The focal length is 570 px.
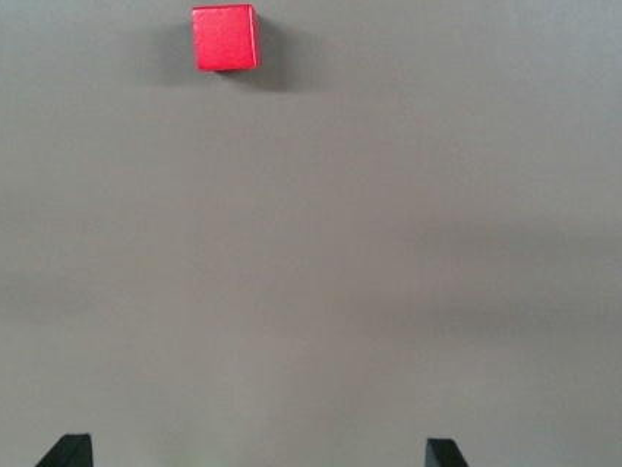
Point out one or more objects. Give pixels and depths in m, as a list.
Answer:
- red block [227, 37]: 0.487 m

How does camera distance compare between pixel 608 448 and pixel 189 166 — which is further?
pixel 608 448

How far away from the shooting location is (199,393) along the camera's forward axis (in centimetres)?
66.2

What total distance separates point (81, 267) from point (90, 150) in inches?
5.10

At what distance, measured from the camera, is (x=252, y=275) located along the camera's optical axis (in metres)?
0.62

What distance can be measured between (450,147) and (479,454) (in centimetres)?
38.5

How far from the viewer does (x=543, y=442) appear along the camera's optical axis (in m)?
0.69

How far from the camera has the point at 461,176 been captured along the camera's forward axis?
23.56 inches

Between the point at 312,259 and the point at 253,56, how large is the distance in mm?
228

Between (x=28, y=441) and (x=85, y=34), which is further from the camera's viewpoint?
(x=28, y=441)

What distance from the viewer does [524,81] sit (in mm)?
574

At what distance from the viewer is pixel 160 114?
0.57 m

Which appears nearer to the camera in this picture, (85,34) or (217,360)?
(85,34)

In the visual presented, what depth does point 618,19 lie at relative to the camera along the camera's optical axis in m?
0.56

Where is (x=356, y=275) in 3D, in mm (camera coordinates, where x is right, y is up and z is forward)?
(50, -47, 626)

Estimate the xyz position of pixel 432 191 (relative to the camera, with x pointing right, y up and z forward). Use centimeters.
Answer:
(12.8, 4.5, 60.2)

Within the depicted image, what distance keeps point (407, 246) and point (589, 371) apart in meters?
0.27

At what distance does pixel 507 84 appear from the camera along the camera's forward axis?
0.57m
